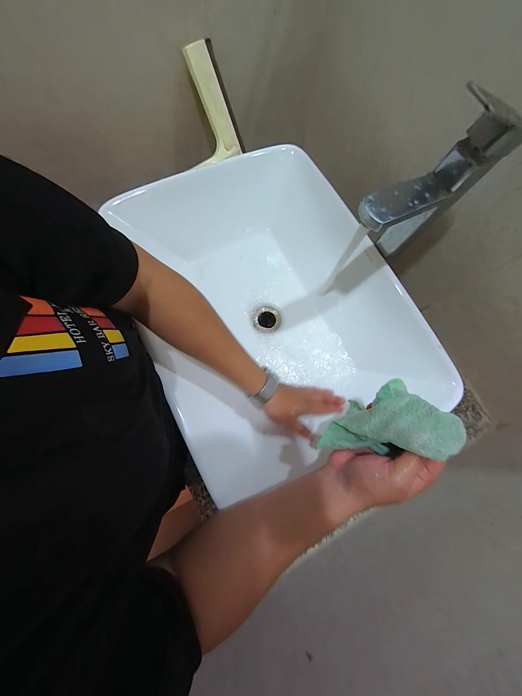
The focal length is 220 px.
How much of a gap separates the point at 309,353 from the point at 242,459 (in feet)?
0.750

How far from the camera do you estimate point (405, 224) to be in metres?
0.341

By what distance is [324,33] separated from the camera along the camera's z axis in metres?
0.416

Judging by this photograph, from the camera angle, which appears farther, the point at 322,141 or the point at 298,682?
the point at 322,141

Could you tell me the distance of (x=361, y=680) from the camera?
0.214 metres

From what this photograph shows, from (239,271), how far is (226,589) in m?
0.480

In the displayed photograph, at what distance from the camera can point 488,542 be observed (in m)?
0.270

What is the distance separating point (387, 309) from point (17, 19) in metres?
0.653

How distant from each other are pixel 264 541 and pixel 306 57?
2.634 ft

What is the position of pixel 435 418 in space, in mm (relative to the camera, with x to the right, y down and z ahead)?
(148, 60, 190)

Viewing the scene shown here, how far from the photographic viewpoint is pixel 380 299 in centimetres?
41.7

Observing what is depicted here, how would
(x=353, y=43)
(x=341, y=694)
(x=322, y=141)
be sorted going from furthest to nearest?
1. (x=322, y=141)
2. (x=353, y=43)
3. (x=341, y=694)

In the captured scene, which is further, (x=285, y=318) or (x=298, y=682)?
(x=285, y=318)

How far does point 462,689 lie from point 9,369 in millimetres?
411

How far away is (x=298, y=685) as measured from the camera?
237mm

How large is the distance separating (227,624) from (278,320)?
42.1 centimetres

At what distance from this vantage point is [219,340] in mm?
297

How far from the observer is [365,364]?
43.5cm

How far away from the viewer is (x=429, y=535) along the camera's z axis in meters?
0.315

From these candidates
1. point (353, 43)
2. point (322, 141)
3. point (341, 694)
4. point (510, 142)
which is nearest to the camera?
point (341, 694)

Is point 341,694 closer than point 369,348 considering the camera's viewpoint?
Yes

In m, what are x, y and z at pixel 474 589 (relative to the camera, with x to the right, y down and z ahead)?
(0.226, 0.256, 0.236)

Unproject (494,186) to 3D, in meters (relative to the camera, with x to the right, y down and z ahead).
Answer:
(0.324, -0.224, 0.309)
